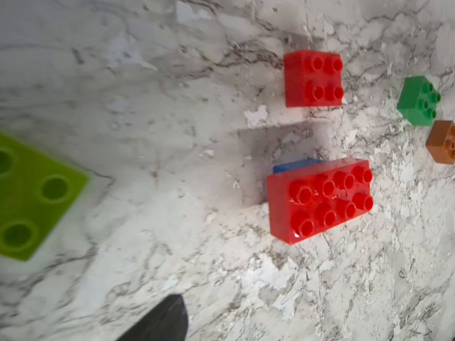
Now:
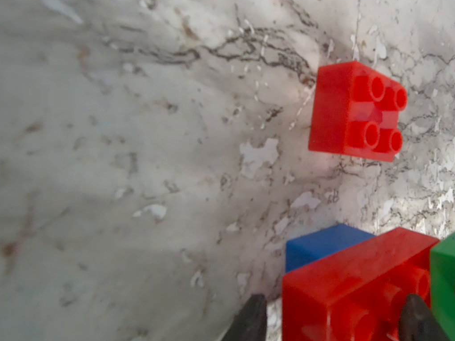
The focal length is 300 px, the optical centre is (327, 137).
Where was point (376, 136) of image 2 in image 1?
[322, 93]
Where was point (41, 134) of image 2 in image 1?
[154, 124]
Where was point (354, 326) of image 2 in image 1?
[311, 188]
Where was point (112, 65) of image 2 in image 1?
[174, 86]
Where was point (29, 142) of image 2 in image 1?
[150, 129]
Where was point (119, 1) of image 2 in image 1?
[169, 53]
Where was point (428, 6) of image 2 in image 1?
out of view
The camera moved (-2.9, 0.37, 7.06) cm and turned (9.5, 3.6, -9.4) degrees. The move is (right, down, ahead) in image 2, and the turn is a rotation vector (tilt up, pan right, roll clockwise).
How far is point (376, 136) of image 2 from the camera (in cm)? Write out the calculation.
In image 1: (322, 93)
Lens distortion: small
Without the rotation = (322, 93) rotated by (-9.5, -3.6, 9.4) degrees = (306, 141)
Disparity in x = 306 - 376 = -70 px
Pixels from centre = 306 - 327 = -21 px
Depth = (focal length · move right - pixels from centre · move ahead) / disparity = (300 · (-2.9) - (-21) · 7.06) / (-70) = (-870 - (-148.26)) / (-70) = -721.74 / (-70) = 10.3 cm
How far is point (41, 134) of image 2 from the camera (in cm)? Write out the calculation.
In image 1: (154, 124)
Lens distortion: small
Without the rotation = (154, 124) rotated by (-9.5, -3.6, 9.4) degrees = (129, 143)
Disparity in x = 129 - 41 = 88 px
Pixels from centre = 129 - 327 = -198 px
Depth = (focal length · move right - pixels from centre · move ahead) / disparity = (300 · (-2.9) - (-198) · 7.06) / 88 = (-870 - (-1397.88)) / 88 = 527.88 / 88 = 6.0 cm
